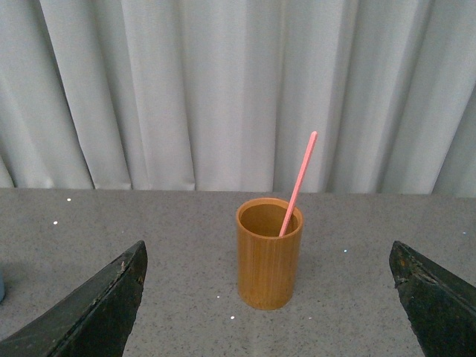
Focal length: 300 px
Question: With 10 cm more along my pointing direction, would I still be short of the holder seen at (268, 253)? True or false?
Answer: True.

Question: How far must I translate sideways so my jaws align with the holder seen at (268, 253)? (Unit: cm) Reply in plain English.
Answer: Lining my fingers up with the holder seen at (268, 253) takes a sideways move of 2.7 cm right.

